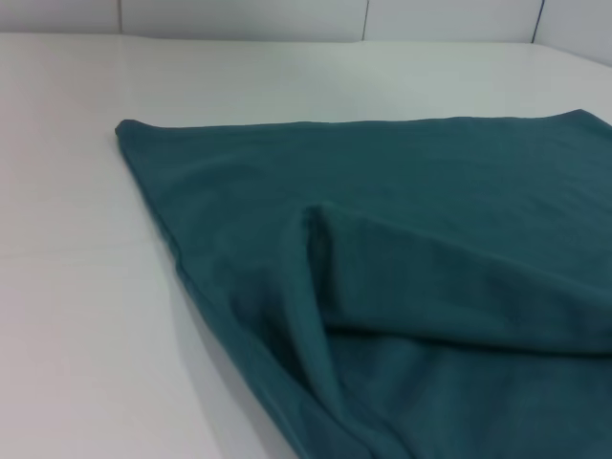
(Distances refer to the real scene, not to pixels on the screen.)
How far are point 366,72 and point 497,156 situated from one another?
1.029 ft

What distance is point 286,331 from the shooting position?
0.934 ft

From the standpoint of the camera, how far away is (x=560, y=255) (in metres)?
0.392

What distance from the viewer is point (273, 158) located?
49.6 cm

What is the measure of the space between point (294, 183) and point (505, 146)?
0.249m

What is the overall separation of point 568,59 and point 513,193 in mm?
690

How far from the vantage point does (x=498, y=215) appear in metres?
0.440

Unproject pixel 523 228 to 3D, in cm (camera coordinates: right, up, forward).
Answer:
(16.2, 0.4, 42.4)

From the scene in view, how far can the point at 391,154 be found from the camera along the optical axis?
53.3cm

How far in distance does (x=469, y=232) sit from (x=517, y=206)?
0.074m

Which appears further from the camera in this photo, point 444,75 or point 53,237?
point 444,75

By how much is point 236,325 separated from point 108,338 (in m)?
0.061

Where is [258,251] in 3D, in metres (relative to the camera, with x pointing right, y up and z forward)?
(-0.025, -0.011, 0.356)

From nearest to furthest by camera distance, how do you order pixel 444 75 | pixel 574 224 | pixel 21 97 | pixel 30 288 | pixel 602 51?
pixel 30 288 < pixel 574 224 < pixel 21 97 < pixel 444 75 < pixel 602 51

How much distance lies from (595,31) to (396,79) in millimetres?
492

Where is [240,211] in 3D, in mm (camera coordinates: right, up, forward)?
(-41, 15, 402)

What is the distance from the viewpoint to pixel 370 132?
0.581m

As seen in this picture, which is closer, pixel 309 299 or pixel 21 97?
pixel 309 299

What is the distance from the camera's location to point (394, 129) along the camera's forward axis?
0.598 m

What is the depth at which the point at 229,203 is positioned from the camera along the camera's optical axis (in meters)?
0.412

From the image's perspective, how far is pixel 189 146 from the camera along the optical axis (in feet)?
1.636

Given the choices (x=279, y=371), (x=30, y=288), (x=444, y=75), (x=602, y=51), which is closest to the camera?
(x=279, y=371)

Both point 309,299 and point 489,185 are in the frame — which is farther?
point 489,185
